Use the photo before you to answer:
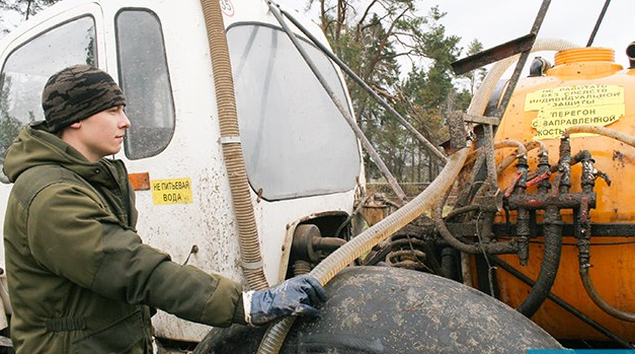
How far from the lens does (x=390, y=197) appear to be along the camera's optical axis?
134 inches

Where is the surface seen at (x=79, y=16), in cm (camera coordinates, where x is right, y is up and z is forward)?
(-120, 81, 290)

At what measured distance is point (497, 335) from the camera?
1.67 meters

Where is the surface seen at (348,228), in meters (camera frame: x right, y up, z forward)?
(0.18, -0.30, 3.31)

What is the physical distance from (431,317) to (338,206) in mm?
1555

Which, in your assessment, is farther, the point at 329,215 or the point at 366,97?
the point at 366,97

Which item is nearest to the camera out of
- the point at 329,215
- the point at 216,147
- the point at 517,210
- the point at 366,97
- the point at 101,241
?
the point at 101,241

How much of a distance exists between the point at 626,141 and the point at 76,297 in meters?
1.93

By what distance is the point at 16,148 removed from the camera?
191 cm

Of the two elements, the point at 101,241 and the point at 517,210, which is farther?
the point at 517,210

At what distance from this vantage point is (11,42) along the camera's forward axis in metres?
3.29

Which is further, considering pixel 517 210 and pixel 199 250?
pixel 199 250

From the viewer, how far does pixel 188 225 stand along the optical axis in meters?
2.53

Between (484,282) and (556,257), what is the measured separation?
48 cm

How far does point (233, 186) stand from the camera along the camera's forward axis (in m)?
2.40

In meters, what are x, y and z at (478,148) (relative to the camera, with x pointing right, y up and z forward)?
(0.69, 0.12, 2.42)

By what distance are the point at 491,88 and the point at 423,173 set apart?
38826mm

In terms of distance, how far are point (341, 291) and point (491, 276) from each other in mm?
823

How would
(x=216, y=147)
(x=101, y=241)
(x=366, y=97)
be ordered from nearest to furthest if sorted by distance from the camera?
1. (x=101, y=241)
2. (x=216, y=147)
3. (x=366, y=97)

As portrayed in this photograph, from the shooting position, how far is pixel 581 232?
1.98 metres

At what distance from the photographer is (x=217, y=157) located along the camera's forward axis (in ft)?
8.07

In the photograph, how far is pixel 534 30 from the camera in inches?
88.4

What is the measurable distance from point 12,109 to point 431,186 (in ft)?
8.18
